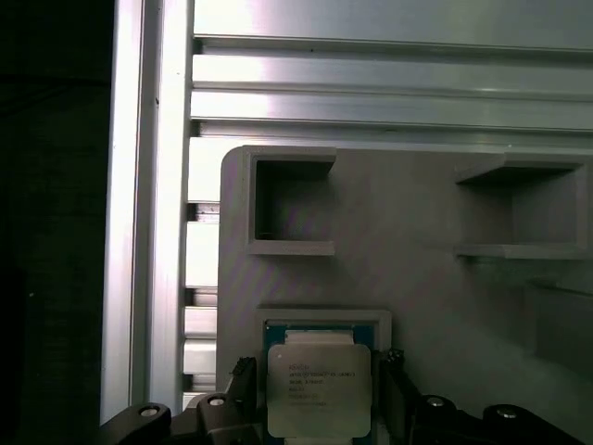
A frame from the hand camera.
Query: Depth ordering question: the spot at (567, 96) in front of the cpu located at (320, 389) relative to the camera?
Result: No.
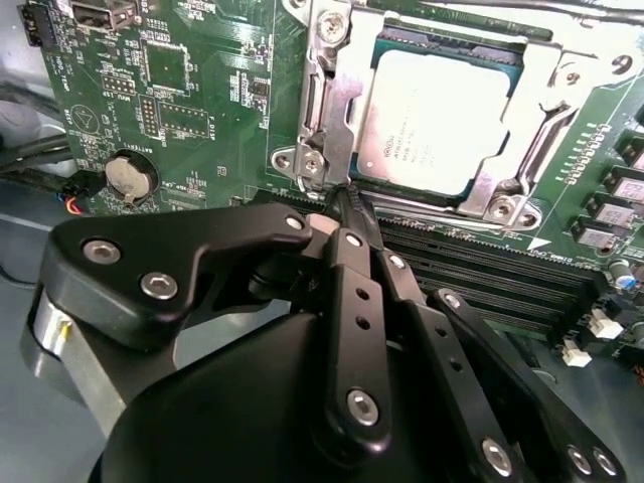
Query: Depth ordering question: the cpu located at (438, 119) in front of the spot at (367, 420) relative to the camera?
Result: No.
